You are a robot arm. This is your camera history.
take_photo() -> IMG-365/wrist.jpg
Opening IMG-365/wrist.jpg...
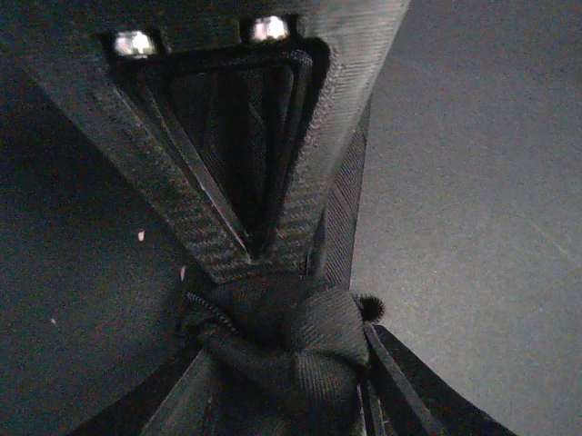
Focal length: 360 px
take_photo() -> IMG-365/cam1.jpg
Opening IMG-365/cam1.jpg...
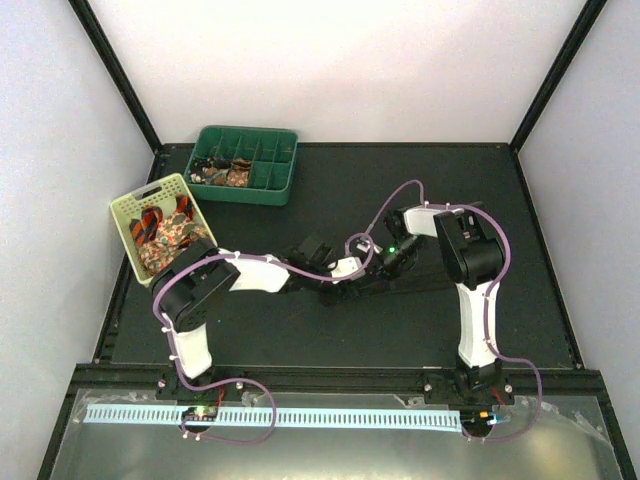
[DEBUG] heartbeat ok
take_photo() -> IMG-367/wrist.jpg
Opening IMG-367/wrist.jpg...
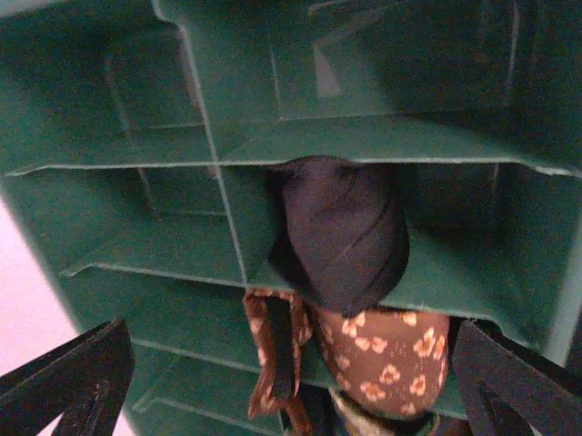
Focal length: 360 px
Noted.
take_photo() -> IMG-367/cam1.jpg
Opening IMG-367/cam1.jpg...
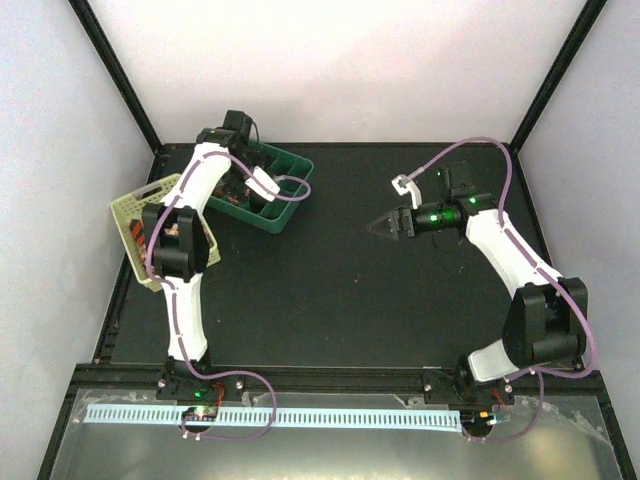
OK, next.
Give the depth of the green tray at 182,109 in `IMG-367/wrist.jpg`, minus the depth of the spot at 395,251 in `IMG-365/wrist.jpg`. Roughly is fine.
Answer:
9 cm
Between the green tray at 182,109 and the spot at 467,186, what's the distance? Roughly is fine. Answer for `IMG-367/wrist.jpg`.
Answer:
16 cm
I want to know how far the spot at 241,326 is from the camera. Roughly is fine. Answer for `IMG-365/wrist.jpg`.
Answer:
9 cm
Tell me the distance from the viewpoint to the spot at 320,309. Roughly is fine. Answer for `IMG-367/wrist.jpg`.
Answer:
15 cm
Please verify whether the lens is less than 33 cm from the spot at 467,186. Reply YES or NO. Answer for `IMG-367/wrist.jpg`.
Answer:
YES
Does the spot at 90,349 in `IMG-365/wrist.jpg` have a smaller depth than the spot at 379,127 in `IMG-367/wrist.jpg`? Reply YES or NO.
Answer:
YES
